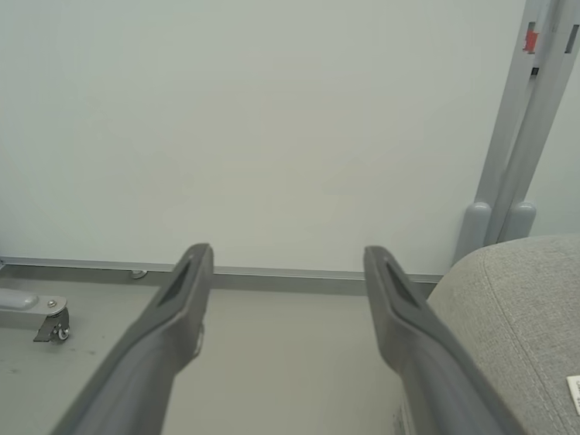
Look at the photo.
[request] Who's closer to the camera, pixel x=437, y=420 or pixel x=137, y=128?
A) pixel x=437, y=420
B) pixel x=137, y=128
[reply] A) pixel x=437, y=420
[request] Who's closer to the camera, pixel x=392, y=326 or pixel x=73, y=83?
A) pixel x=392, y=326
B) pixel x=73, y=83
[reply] A) pixel x=392, y=326
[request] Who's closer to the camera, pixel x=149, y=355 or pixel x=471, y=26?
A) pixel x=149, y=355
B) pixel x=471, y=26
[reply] A) pixel x=149, y=355
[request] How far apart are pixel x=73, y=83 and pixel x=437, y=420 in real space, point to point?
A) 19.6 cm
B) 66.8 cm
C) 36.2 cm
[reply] B) 66.8 cm
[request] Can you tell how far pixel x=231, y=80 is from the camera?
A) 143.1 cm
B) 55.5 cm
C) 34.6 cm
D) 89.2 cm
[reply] B) 55.5 cm
